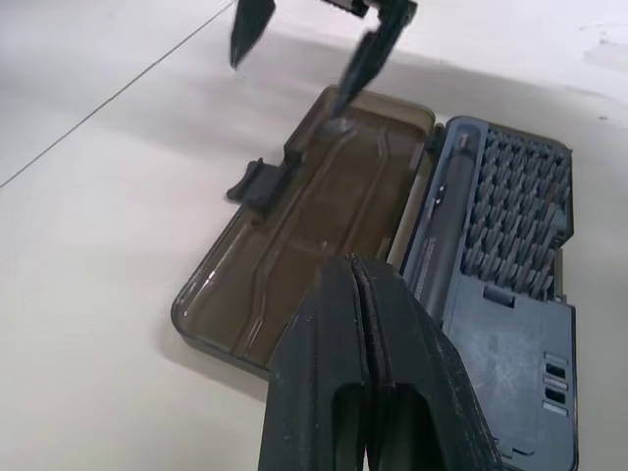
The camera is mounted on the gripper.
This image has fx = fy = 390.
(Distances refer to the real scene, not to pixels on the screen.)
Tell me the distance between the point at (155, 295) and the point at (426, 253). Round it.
14 cm
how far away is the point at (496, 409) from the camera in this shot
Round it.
15 cm
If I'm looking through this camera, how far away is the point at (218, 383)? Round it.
17 cm
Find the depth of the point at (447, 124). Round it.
26 cm
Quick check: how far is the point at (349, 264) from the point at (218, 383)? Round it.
11 cm
